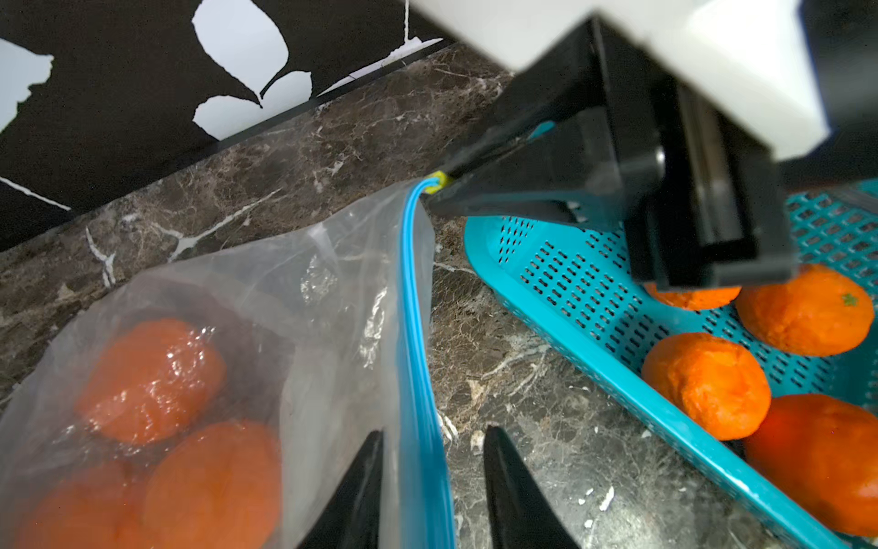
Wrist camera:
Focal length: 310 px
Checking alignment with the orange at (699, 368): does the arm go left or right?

right

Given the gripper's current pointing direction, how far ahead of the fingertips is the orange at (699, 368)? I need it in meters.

0.097

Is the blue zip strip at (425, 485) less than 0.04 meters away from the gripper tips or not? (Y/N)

Y.

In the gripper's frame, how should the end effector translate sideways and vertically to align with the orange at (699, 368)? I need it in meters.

0.186 to the right; 0.067 down

